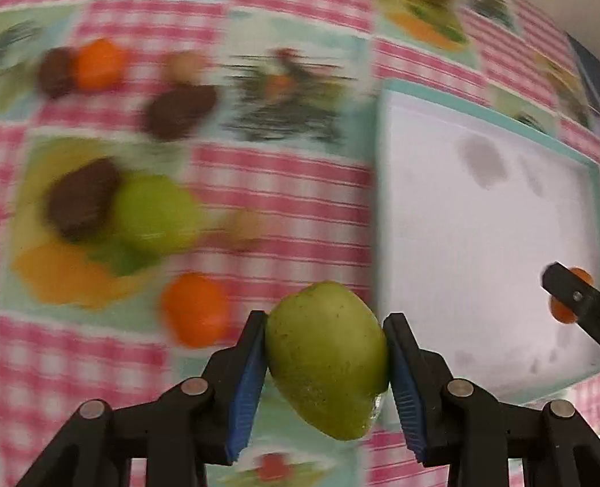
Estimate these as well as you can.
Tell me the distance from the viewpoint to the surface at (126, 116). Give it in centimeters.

19.7 cm

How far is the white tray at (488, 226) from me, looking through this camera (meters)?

0.250 m

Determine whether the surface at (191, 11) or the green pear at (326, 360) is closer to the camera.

the green pear at (326, 360)

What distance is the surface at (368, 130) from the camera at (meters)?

0.239 m

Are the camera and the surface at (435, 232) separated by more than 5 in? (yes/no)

yes

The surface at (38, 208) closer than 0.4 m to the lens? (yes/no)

yes

